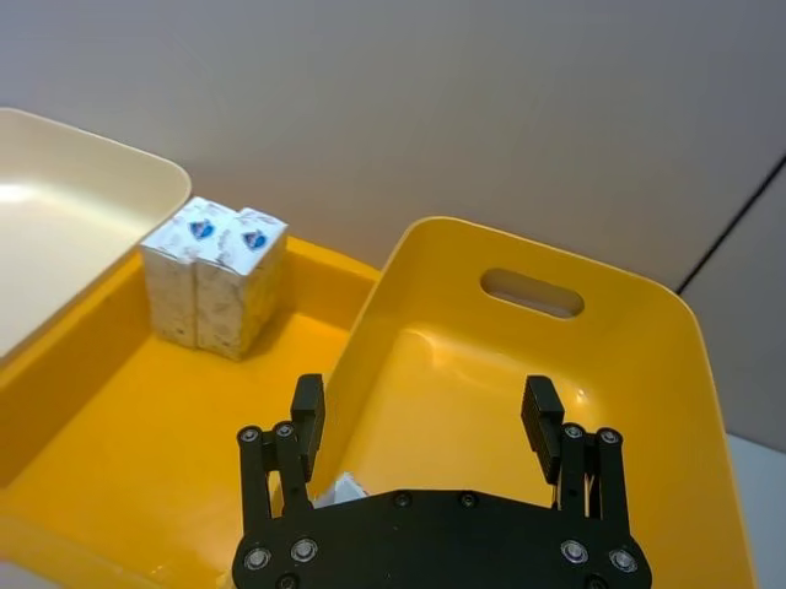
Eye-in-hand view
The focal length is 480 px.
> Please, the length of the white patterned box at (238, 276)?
11 cm.
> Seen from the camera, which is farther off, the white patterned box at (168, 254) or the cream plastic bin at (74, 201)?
The cream plastic bin.
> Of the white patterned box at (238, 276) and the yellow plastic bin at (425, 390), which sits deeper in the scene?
The yellow plastic bin.
